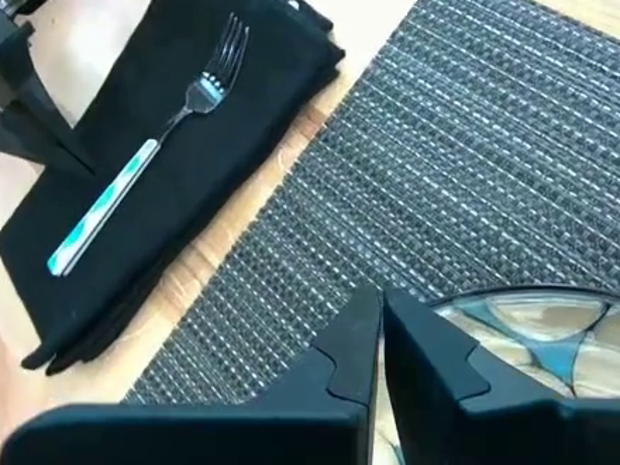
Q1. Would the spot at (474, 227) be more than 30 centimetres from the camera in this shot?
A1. no

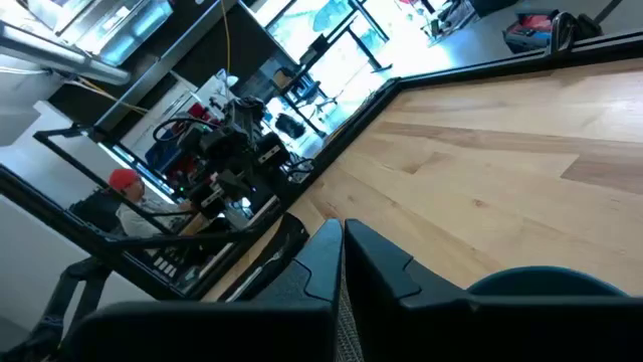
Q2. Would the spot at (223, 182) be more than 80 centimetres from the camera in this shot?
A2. no

